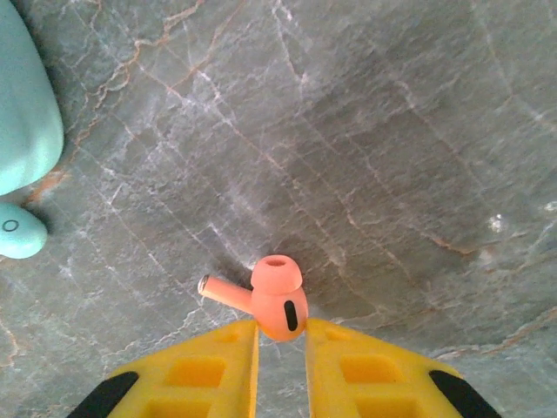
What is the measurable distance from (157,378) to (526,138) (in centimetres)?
8.6

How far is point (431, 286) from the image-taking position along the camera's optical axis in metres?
0.086

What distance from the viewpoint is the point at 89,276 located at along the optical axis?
4.82 inches

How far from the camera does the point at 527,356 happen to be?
86mm

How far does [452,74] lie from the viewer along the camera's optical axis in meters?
0.068

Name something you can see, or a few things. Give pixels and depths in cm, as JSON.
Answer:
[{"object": "coral earbud", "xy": [278, 303], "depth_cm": 9.0}, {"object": "table", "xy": [392, 131], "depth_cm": 7.5}]

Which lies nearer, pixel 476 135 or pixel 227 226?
pixel 476 135

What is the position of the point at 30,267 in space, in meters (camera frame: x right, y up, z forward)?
(-0.097, -0.024, 0.130)

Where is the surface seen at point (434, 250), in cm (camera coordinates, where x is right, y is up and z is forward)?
(3.7, -1.1, 8.3)

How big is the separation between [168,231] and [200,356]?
4.5cm

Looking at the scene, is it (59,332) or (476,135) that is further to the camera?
(59,332)

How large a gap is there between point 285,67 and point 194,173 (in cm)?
3.8

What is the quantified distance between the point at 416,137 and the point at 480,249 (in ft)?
0.102

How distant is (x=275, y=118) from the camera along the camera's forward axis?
8.2cm

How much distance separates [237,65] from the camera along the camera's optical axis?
80 mm

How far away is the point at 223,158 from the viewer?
89 mm

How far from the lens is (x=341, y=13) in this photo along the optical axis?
0.228 feet
